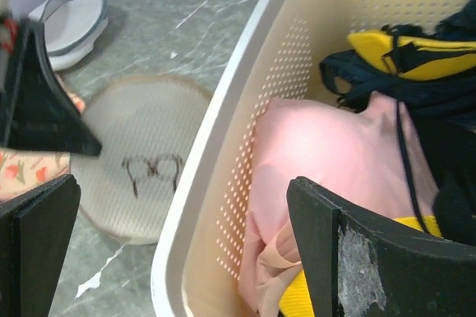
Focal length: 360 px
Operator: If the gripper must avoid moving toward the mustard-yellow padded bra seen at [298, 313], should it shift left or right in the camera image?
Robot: left
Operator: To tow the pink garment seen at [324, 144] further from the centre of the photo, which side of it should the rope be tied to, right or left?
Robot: right
